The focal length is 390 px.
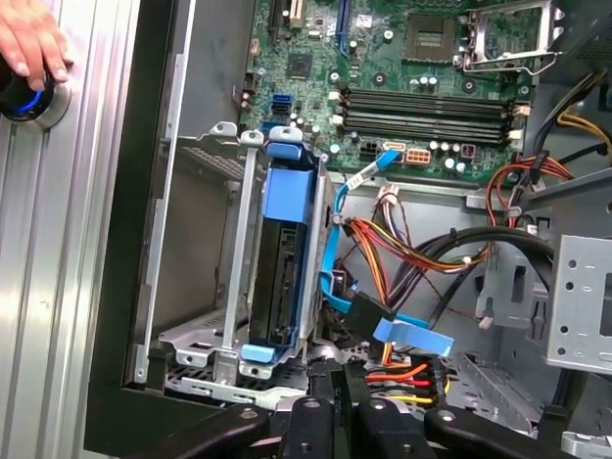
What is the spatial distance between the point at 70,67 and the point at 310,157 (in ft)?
1.110

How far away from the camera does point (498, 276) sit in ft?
0.905

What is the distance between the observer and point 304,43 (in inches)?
13.68

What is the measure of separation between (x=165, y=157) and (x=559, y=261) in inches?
7.77

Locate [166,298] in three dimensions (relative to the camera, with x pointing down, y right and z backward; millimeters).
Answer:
(45, -89, -247)

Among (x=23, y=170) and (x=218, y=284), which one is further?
(x=23, y=170)

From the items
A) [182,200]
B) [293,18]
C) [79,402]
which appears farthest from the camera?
[79,402]

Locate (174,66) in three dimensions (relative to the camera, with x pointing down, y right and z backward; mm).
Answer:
(-85, -68, -201)

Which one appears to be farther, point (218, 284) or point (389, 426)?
point (218, 284)

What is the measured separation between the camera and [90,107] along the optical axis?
39.4cm

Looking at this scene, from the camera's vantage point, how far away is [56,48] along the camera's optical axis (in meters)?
0.380

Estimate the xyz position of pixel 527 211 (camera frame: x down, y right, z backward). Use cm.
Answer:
(-1.4, 17.1, -29.8)

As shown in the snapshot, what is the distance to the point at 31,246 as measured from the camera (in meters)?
0.395

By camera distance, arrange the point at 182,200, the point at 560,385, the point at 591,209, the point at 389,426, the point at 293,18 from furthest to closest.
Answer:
the point at 293,18 → the point at 182,200 → the point at 591,209 → the point at 560,385 → the point at 389,426

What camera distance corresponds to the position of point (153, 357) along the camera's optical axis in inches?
7.63

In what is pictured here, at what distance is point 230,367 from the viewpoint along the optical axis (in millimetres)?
203

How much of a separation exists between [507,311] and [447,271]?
5.2 centimetres

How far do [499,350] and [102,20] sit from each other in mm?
495

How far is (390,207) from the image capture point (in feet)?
1.074

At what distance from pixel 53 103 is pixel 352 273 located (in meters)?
0.339

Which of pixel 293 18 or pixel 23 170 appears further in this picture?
pixel 23 170

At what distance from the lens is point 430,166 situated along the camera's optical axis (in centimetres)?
32.7

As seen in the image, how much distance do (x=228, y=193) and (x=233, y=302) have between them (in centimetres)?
17.4
